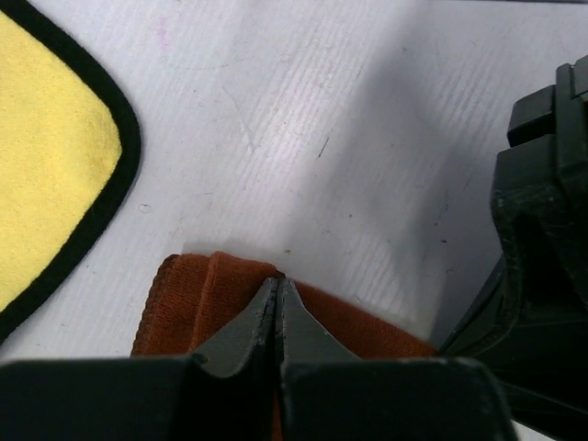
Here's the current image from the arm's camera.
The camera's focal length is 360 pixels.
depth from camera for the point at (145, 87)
15.2 centimetres
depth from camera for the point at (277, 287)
13.1 centimetres
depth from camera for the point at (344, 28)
14.7 centimetres
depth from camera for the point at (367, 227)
15.7 centimetres
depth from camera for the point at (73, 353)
16.6 centimetres
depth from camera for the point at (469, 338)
11.9 centimetres
